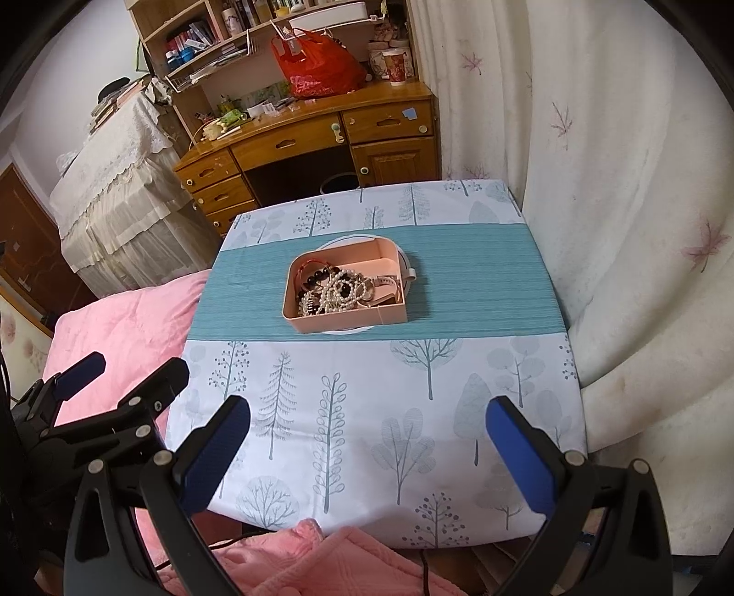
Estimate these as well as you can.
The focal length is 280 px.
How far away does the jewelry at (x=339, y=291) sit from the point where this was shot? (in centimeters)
approx. 43.0 cm
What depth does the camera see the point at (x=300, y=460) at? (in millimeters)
approx. 330 mm
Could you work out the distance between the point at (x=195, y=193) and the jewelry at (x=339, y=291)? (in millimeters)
approx. 1194 mm
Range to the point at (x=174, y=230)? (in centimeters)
approx. 115.9 cm
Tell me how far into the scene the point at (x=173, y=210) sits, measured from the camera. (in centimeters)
approx. 110.9 cm
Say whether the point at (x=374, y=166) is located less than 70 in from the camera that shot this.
yes
